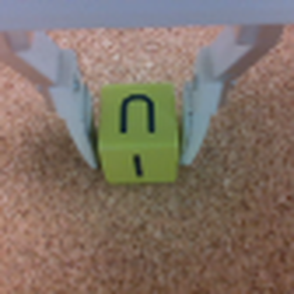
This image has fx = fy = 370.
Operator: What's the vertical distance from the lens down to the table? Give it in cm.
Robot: 16.4 centimetres
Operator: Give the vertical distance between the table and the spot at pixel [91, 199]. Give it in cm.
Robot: 0.0 centimetres
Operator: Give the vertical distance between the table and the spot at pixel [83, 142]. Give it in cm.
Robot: 2.2 centimetres
